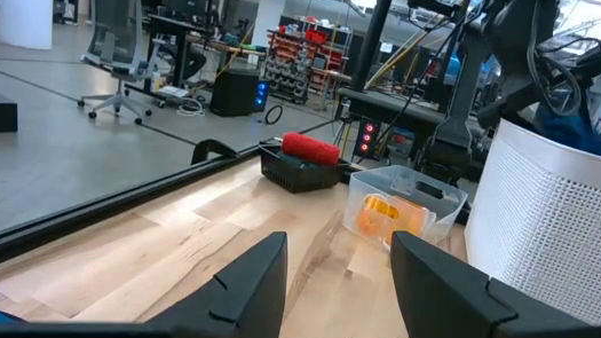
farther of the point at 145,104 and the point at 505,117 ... the point at 145,104
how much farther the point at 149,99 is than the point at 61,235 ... 419cm
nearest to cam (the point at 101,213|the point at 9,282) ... the point at 9,282
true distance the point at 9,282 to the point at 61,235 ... 8cm
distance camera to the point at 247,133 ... 424cm
